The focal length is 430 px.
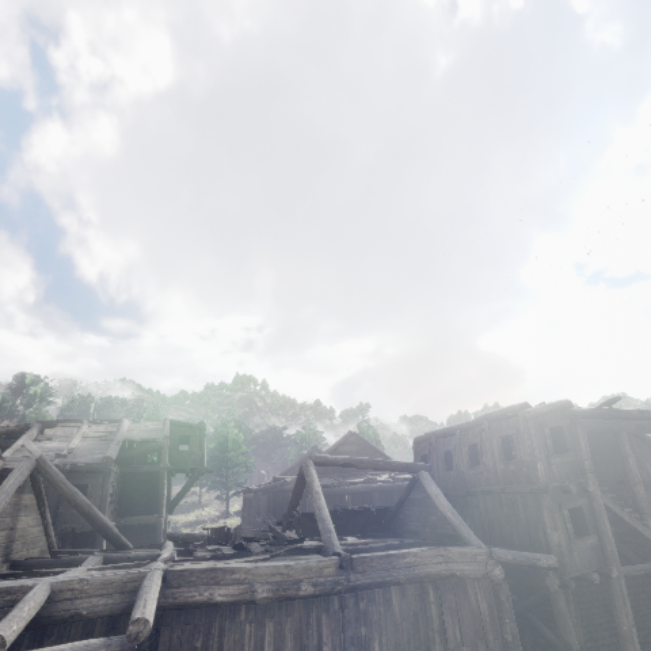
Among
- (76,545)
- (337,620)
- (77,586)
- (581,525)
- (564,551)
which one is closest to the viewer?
(77,586)

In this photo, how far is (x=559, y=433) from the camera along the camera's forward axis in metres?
15.7

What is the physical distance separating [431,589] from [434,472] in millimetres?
9757

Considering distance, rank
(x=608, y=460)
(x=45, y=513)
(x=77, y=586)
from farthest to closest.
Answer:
(x=608, y=460) > (x=45, y=513) > (x=77, y=586)

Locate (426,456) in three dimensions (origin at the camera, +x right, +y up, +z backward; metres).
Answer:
(5.50, -7.24, -22.58)

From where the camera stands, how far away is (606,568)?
1360cm

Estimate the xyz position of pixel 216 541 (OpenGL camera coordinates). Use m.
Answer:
(-3.65, -7.55, -14.92)

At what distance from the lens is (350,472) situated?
31169mm

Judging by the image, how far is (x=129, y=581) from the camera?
10310 millimetres

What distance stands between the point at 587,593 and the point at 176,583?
49.0 ft

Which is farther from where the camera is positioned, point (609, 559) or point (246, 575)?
point (609, 559)

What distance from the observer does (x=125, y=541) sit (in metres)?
16.2

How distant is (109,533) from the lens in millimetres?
15855

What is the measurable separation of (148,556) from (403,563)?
853cm

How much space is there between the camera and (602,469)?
1782 centimetres

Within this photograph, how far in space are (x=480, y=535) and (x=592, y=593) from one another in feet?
14.6

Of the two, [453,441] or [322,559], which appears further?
[453,441]

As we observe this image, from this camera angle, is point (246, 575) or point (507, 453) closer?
point (246, 575)

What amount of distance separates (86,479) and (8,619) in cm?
1577

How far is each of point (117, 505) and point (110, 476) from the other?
3.25 meters

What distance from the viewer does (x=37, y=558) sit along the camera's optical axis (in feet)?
49.9

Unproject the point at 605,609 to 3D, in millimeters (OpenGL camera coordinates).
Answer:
(10717, -10993, -15284)

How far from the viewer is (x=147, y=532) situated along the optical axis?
2643 cm
